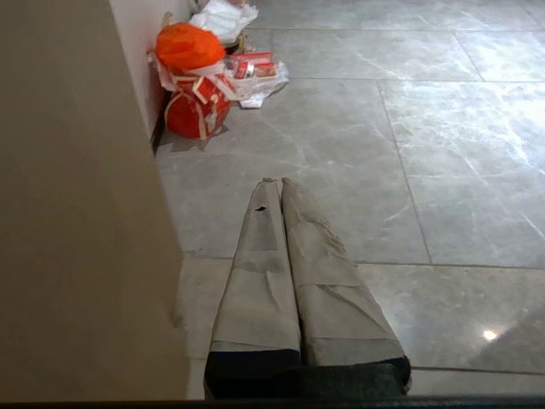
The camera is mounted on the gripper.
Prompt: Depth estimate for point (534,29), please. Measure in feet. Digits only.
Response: 5.7

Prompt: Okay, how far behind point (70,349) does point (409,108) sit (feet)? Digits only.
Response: 3.4

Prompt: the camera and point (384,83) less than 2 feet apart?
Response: nope

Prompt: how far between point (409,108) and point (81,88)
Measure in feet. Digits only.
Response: 4.0

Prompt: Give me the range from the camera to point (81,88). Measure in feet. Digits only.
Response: 1.1

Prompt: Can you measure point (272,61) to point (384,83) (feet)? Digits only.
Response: 1.5

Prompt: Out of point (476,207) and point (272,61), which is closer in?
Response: point (476,207)

